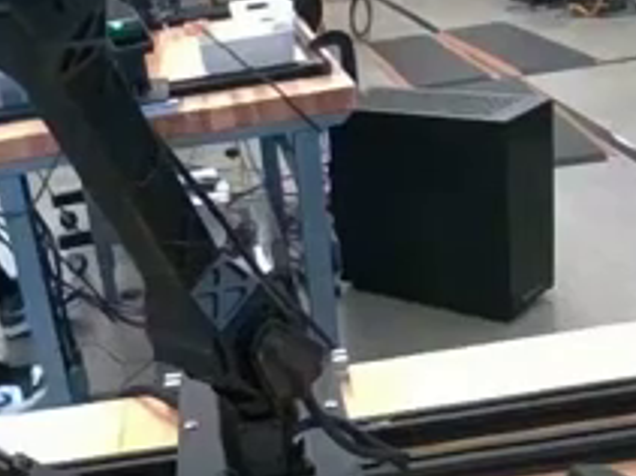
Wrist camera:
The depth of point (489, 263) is 2.5 meters.
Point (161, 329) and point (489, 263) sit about 2.0 meters from each other.
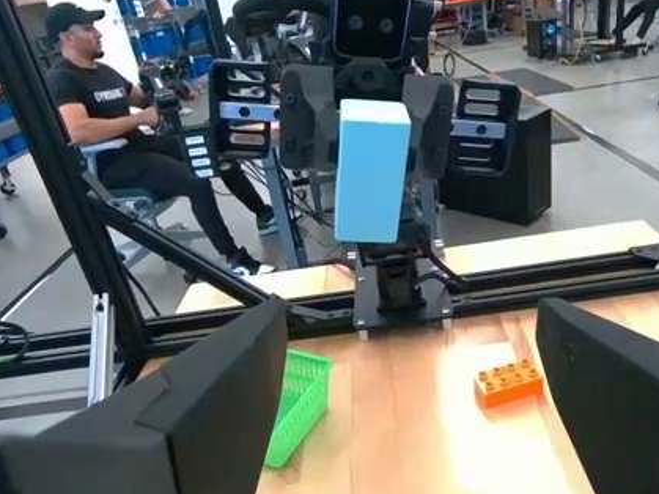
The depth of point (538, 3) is 5.2 meters.
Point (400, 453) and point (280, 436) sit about 0.1 meters from each other.
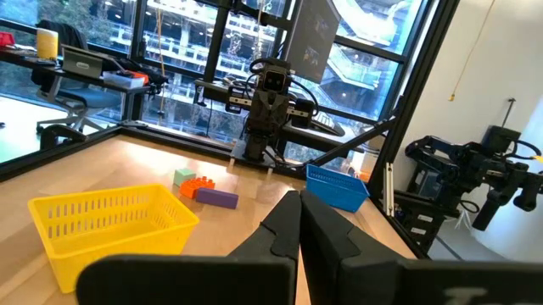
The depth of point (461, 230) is 3.1 meters.
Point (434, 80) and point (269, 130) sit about 2.9 meters from each other.
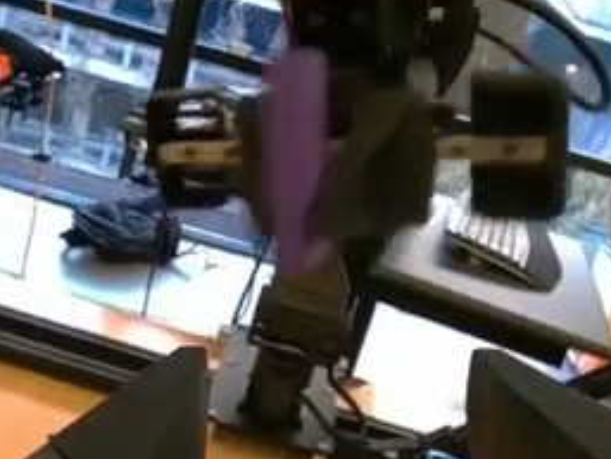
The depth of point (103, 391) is 0.7 meters.
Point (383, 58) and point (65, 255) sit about 2.8 meters from each other.
